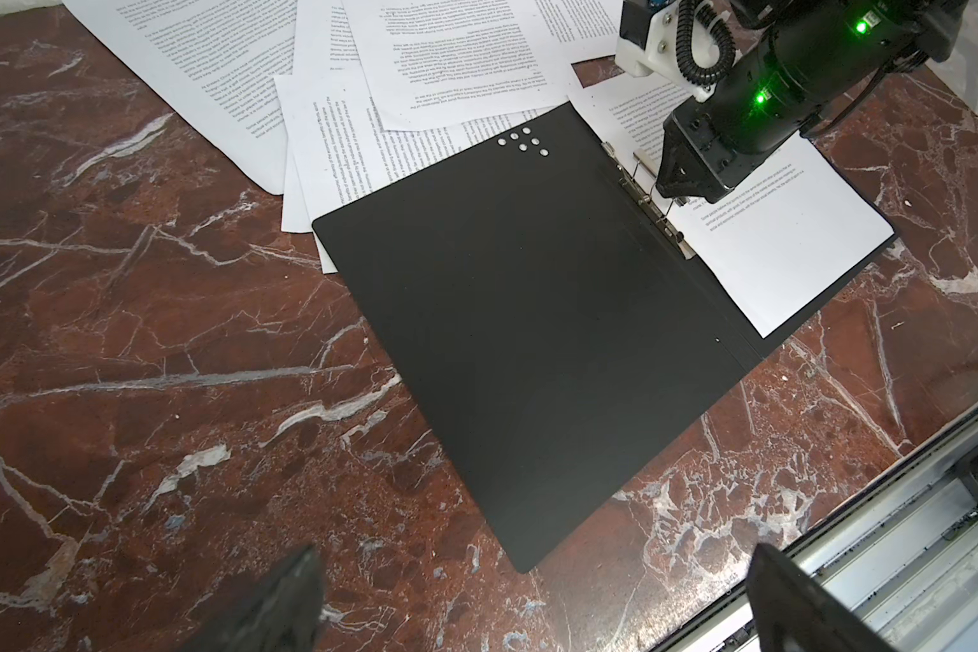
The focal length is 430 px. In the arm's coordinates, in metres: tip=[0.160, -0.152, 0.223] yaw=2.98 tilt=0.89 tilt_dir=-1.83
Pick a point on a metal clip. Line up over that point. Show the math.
Metal clip: at (640, 195)
Spot straight below the gripper: (491, 542)
Gap right in the image ≈ 0.133 m
Gap up in the image ≈ 0.279 m
Image right, in the arm's axes = (cos(yaw), sin(yaw)) = (cos(2.98), sin(2.98)) = (-0.987, 0.161)
Image up, in the arm's axes = (-sin(yaw), cos(yaw)) = (-0.161, -0.987)
Move = gap right × image right + gap up × image up = 0.133 × (-0.987, 0.161) + 0.279 × (-0.161, -0.987) = (-0.176, -0.254) m
Target = tip + move = (0.160, -0.152) + (-0.176, -0.254) = (-0.016, -0.406) m
Length of the move = √((-0.176)² + (-0.254)²) = 0.309 m
Already lined up (within 0.02 m)? 0.309 ≥ 0.02, so no
